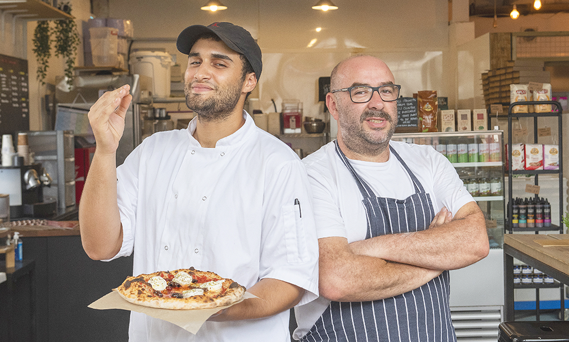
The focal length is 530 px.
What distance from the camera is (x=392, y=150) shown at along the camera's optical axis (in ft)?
6.66

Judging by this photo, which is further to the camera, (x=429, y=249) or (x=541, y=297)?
(x=541, y=297)

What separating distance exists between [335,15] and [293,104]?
1.81m

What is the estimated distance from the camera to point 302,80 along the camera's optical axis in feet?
23.9

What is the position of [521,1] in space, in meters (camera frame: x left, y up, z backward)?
(-4.05, 2.90, -8.98)

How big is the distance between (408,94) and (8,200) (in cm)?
557

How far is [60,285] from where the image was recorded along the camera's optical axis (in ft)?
11.0

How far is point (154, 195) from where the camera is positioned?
1.54 meters

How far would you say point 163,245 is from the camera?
1494 mm

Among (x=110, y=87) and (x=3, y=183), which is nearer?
(x=3, y=183)

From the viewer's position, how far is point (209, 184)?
4.92 feet

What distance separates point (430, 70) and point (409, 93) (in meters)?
0.47

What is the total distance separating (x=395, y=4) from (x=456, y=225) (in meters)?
6.22

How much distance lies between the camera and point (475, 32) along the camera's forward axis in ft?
32.4

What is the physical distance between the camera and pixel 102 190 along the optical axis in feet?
4.63

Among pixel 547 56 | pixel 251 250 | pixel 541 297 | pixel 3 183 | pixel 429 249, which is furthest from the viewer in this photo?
pixel 547 56

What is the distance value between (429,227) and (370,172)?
0.93 ft

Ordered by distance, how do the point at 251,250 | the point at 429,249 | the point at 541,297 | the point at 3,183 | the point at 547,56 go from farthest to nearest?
the point at 547,56, the point at 541,297, the point at 3,183, the point at 429,249, the point at 251,250

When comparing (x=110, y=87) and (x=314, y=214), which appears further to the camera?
(x=110, y=87)

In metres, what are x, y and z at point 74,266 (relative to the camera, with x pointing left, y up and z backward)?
(1.33, -0.60, -3.33)

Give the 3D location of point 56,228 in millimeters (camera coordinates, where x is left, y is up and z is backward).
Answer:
(1450, -367, -3342)

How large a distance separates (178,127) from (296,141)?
155 cm

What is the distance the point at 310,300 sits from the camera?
1456 mm
